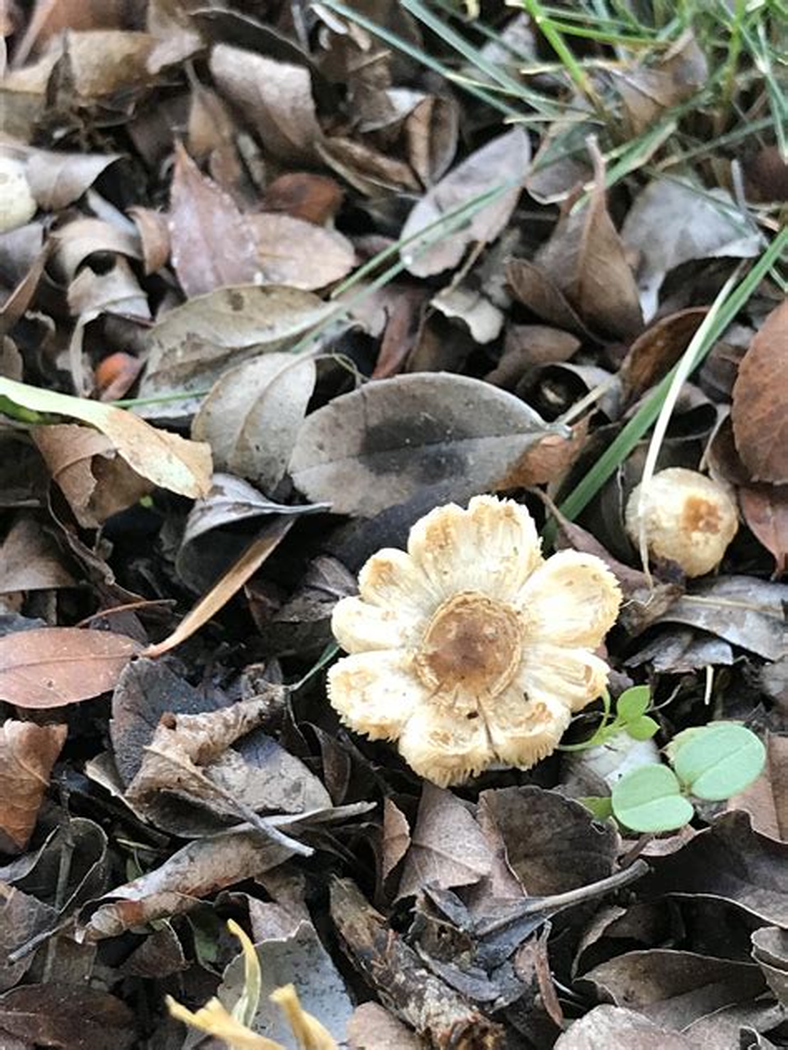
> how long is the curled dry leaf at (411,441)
1.9in, roughly.
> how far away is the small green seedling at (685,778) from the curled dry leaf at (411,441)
The distance is about 3.3in.
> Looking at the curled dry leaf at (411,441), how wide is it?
0.8in wide.
